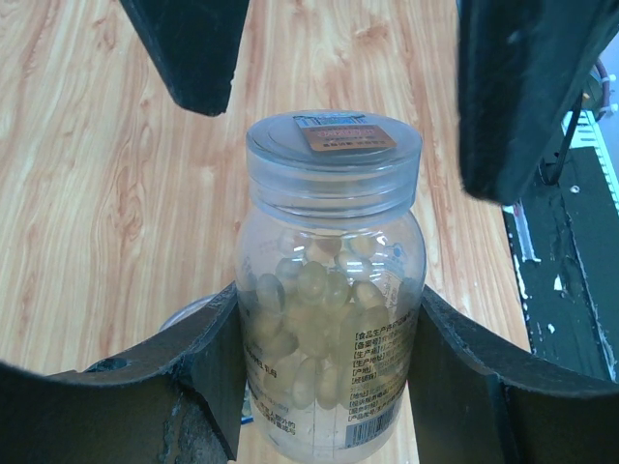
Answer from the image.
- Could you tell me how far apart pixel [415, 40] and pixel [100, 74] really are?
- The distance is about 36.7 cm.
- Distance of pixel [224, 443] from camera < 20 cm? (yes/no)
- Yes.
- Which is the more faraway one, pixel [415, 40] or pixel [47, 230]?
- Farther: pixel [415, 40]
